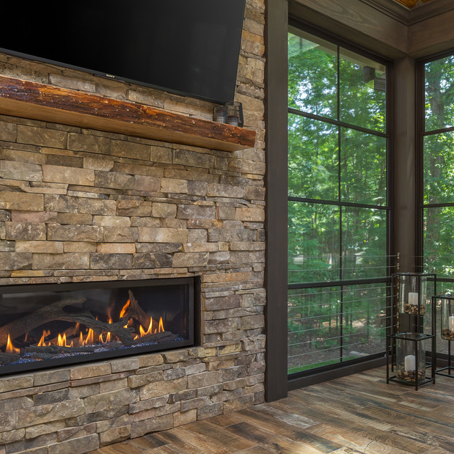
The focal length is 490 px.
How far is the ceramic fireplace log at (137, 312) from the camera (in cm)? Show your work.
Edge pixels: (128, 292), (150, 322)
Physical size ~ 19.5 cm
Apparent size = sqrt((150 - 128)**2 + (322 - 292)**2) = 37 px
Distance from the camera = focal length * physical size / apparent size = 490 * 19.5 / 37 = 258.2 cm
